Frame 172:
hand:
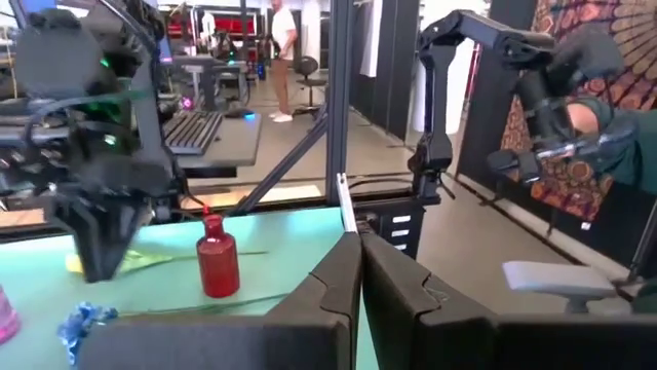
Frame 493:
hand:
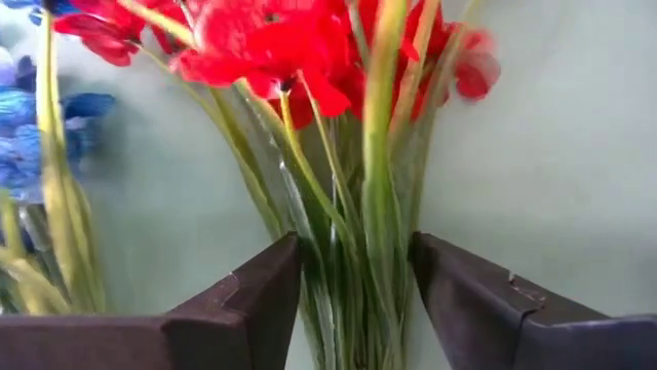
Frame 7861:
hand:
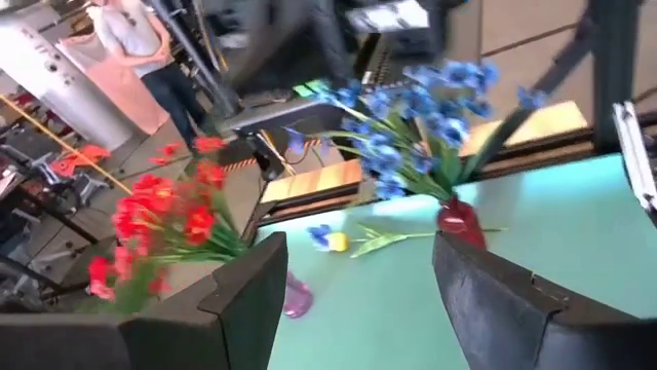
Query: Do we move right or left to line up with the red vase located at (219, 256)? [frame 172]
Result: Left.
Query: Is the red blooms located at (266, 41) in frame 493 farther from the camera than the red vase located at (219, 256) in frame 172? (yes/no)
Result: No.
